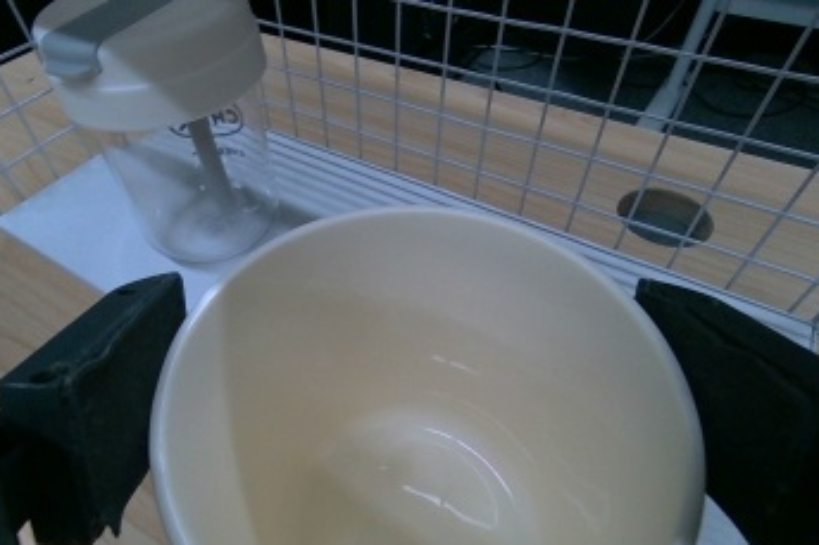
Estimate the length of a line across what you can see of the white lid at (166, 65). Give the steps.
Actual size ≈ 7.6 cm
Endpoints: (46, 65), (263, 65)
Size in the image = 263 - 46 = 217 px
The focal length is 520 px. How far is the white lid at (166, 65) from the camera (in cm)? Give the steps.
Depth = focal length * actual size / size in the image = 520 * 7.6 / 217 = 18.2 cm
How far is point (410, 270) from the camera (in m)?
0.10
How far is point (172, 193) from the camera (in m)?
0.22
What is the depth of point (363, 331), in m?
0.11
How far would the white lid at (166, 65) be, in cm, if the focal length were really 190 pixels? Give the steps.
Depth = focal length * actual size / size in the image = 190 * 7.6 / 217 = 6.7 cm
